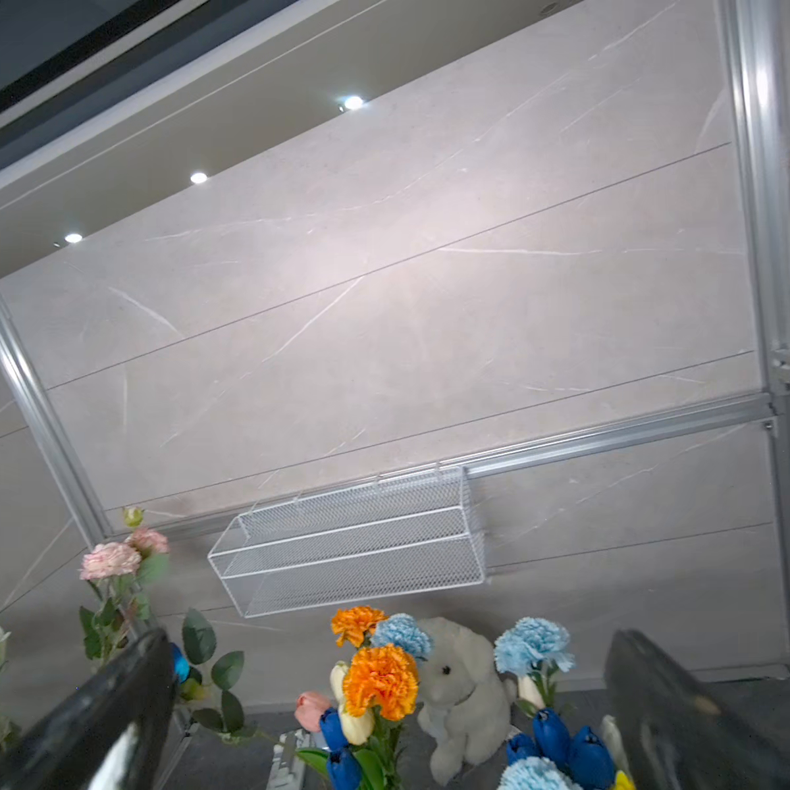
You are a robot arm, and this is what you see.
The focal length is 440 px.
- Would moving the gripper 3.8 inches in its pointing direction leave it still before the tall bouquet at 358,719? Return a boolean.
- True
- Exercise: find the lateral displacement from the fingertips to the tall bouquet at 358,719. Tell me briefly.
- My estimate is 1.7 inches left.
- Based on the hand-eye camera, up or down to aim at the tall bouquet at 358,719? Tell me briefly.
- Go down.
